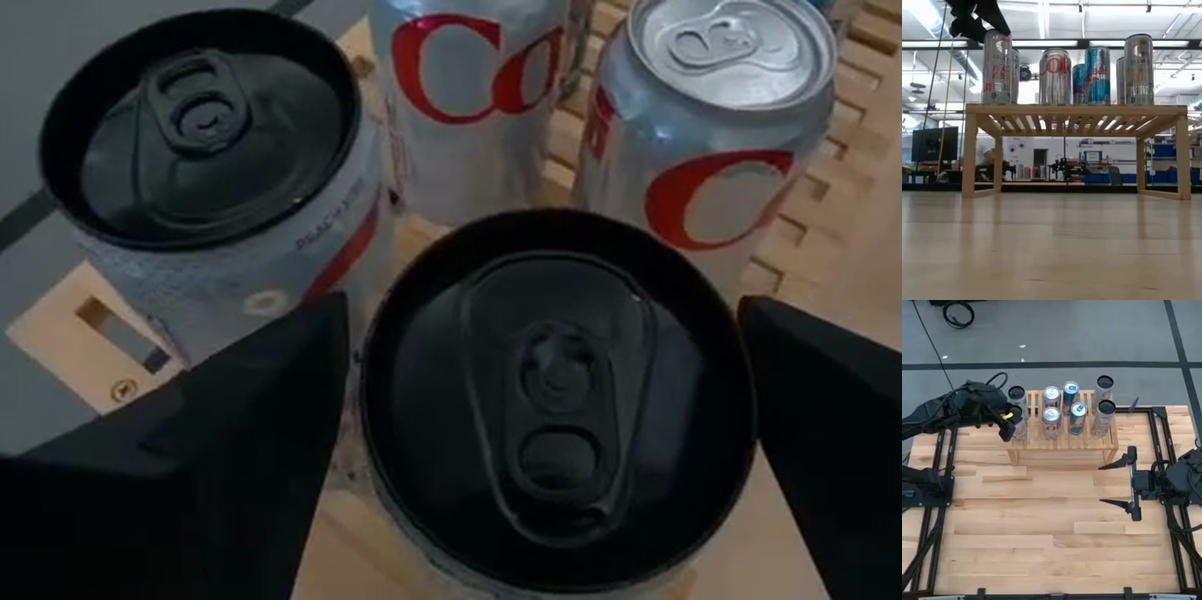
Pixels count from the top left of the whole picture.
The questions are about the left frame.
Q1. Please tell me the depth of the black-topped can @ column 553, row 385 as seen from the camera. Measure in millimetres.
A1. 96 millimeters

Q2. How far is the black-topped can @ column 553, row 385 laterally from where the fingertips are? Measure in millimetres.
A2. 2 millimeters to the left

